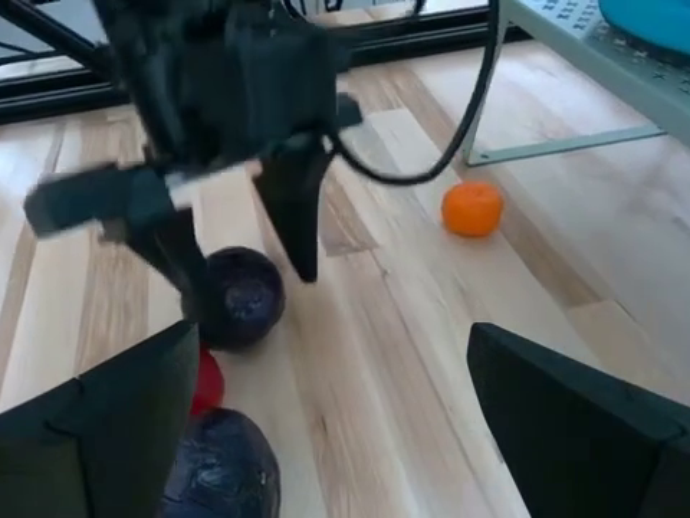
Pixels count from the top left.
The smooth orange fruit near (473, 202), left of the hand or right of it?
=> right
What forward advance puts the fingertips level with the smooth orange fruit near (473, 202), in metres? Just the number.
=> 0.231
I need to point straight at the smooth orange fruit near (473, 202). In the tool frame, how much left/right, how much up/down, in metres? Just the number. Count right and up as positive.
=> 0.119, -0.022
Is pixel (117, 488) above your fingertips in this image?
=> no
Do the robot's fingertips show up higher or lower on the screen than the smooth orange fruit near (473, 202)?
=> lower
